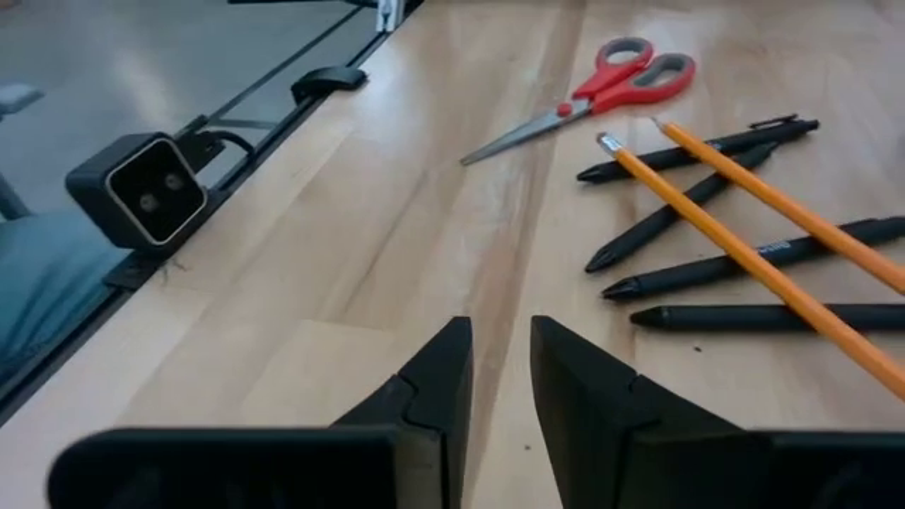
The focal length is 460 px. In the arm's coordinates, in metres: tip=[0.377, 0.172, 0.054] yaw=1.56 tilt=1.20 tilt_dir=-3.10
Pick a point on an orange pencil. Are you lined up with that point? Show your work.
Orange pencil: pixel (866, 354)
Where the gripper would land, going straight down: (511, 451)
Gap right in the image ≈ 0.116 m
Gap up in the image ≈ 0.018 m
Image right, in the arm's axes = (cos(yaw), sin(yaw)) = (cos(1.56), sin(1.56)) = (0.011, 1.000)
Image up, in the arm's axes = (-sin(yaw), cos(yaw)) = (-1.000, 0.011)
Move = gap right × image right + gap up × image up = 0.116 × (0.011, 1.000) + 0.018 × (-1.000, 0.011) = (-0.017, 0.116) m
Goal = tip + move = (0.377, 0.172) + (-0.017, 0.116) = (0.360, 0.288) m
Distance to move = √((-0.017)² + 0.116²) = 0.117 m
Lined up (within 0.02 m)? 0.117 ≥ 0.02, so no
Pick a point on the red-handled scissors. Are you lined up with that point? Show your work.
Red-handled scissors: pixel (624, 84)
Where the gripper would land, going straight down: (511, 451)
Gap right in the image ≈ 0.098 m
Gap up in the image ≈ 0.238 m
Image right, in the arm's axes = (cos(yaw), sin(yaw)) = (cos(1.56), sin(1.56)) = (0.011, 1.000)
Image up, in the arm's axes = (-sin(yaw), cos(yaw)) = (-1.000, 0.011)
Move = gap right × image right + gap up × image up = 0.098 × (0.011, 1.000) + 0.238 × (-1.000, 0.011) = (-0.237, 0.101) m
Goal = tip + move = (0.377, 0.172) + (-0.237, 0.101) = (0.140, 0.273) m
Distance to move = √((-0.237)² + 0.101²) = 0.258 m
Lined up (within 0.02 m)? 0.258 ≥ 0.02, so no
